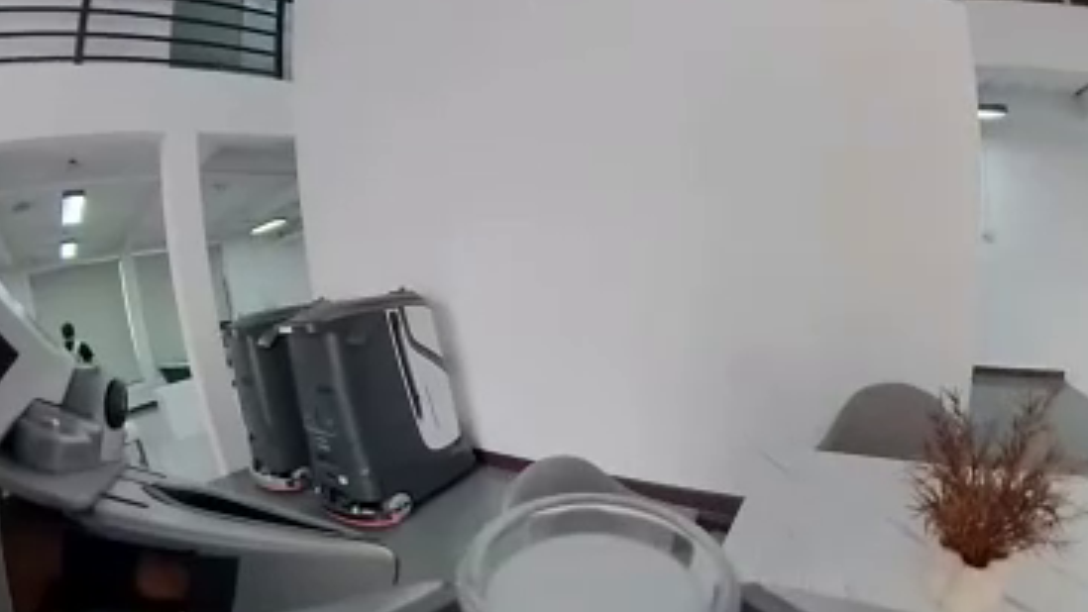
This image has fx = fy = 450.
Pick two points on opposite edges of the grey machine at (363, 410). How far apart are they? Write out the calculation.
True span ≈ 76.0 cm
Edges: (304, 422), (453, 394)
Span in pixels = √((453 - 304)² + (422 - 394)²) = 152 px
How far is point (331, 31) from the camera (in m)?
2.46
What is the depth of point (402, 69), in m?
2.22
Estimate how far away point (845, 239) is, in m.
1.49
